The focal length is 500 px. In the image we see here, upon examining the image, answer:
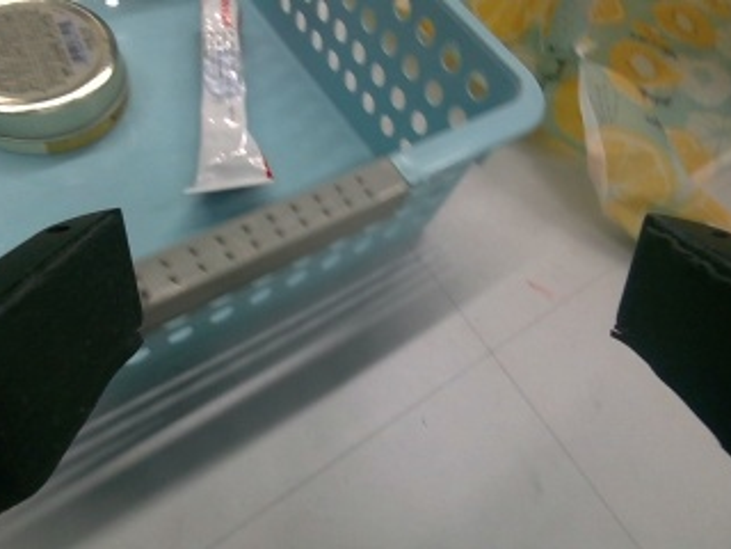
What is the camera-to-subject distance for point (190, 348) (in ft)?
0.589

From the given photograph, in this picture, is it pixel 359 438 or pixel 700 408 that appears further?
pixel 359 438

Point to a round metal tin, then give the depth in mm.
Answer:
[26,69], 191 mm

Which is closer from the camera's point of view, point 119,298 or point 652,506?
point 119,298

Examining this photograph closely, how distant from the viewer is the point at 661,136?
22.4 centimetres

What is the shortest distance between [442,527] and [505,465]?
3.4 centimetres

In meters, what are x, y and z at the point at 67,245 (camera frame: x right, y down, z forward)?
(-0.041, -0.004, 0.066)

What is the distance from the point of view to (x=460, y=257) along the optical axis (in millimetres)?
228

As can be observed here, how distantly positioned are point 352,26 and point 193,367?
0.155m

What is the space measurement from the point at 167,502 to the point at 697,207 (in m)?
0.244

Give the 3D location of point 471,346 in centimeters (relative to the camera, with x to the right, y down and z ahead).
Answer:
(4.4, 3.0, 20.8)

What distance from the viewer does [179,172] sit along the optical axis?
0.695ft

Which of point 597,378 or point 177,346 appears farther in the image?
point 597,378

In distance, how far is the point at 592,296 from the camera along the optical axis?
0.234m

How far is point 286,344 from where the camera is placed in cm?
19.2

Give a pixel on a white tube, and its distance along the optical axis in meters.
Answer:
[227,97], 0.210 meters

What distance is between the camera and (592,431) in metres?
0.203

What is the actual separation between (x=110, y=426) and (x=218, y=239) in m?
0.093

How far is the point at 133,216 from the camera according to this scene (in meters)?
0.199
